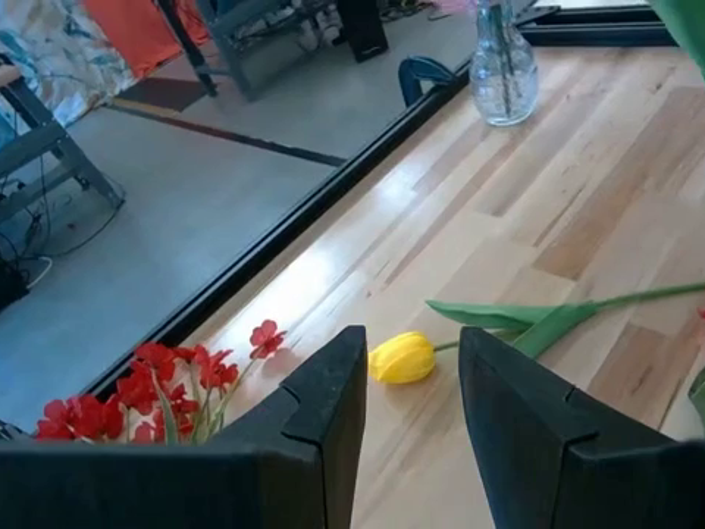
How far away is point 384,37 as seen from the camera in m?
3.447

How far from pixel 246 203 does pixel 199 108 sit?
1.706 m

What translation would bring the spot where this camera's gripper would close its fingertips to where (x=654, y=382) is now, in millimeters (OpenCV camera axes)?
(167, 51, 168)

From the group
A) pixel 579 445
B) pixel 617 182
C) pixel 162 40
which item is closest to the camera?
pixel 579 445

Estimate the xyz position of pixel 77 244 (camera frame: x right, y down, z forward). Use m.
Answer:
(-1.527, -0.110, 2.704)

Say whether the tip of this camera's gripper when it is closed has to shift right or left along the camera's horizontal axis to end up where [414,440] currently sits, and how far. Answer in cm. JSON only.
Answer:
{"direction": "right", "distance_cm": 2.5}

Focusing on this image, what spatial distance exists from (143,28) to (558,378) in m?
5.213

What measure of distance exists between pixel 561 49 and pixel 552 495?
0.689 m

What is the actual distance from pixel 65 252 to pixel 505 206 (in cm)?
283.1

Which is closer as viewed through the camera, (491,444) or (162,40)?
(491,444)

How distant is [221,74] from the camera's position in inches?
149.57

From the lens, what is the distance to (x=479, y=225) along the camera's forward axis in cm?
42.9

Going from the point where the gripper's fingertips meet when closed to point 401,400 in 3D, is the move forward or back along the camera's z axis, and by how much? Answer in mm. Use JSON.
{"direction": "forward", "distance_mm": 222}

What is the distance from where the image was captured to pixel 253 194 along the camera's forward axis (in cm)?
249.8

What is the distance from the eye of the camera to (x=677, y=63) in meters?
0.508

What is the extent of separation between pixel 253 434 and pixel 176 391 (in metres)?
0.339

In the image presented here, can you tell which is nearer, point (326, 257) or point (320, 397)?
point (320, 397)

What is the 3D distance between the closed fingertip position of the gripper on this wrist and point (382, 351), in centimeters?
22.0

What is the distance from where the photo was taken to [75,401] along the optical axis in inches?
15.10

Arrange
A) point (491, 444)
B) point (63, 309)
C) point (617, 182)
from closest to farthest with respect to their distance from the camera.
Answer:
point (491, 444) < point (617, 182) < point (63, 309)

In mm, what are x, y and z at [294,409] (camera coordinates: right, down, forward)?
(-8, 20, 67)

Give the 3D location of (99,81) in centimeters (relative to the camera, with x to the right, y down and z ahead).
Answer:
(-228.1, -165.0, 439.0)

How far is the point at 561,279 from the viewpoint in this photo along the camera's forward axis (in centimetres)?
35.5

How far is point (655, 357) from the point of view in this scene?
11.31 inches

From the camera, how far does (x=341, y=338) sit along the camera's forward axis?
97 mm

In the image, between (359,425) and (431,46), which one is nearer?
(359,425)

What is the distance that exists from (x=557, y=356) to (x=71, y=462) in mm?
322
